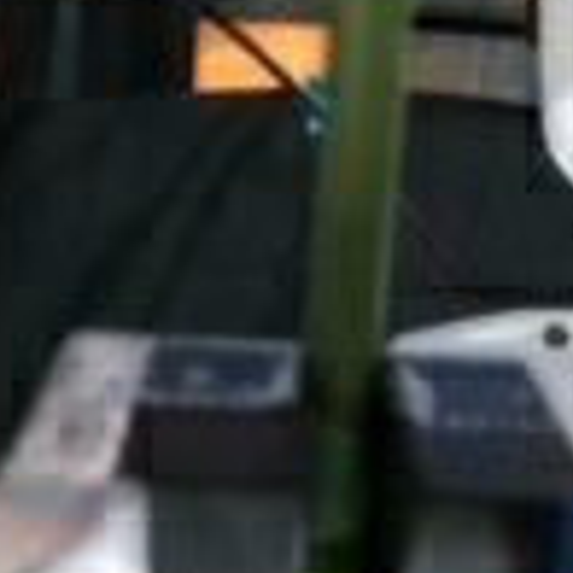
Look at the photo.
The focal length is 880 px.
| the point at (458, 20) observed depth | 2101 millimeters |
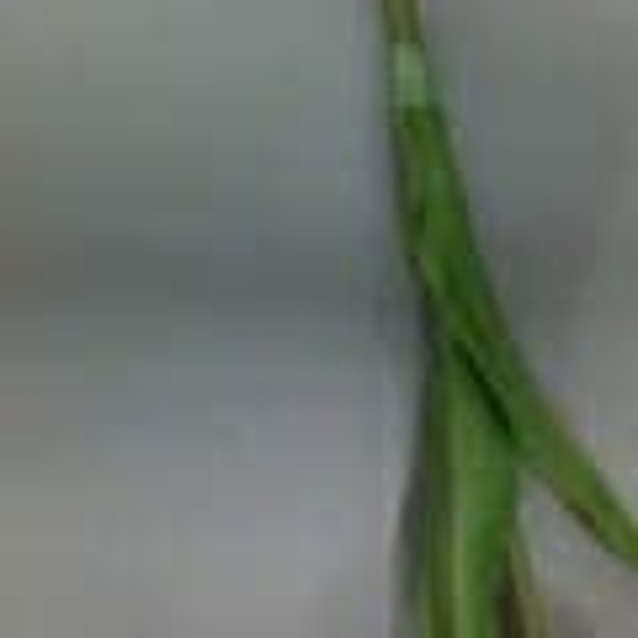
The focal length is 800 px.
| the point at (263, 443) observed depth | 149 millimeters |
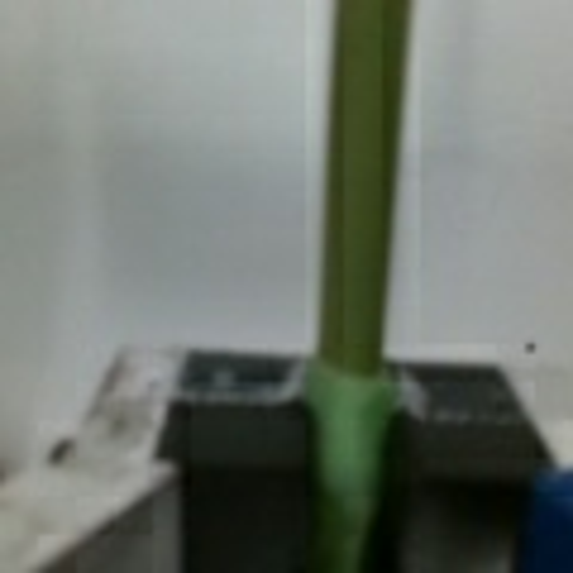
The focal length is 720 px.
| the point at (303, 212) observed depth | 218 millimeters |
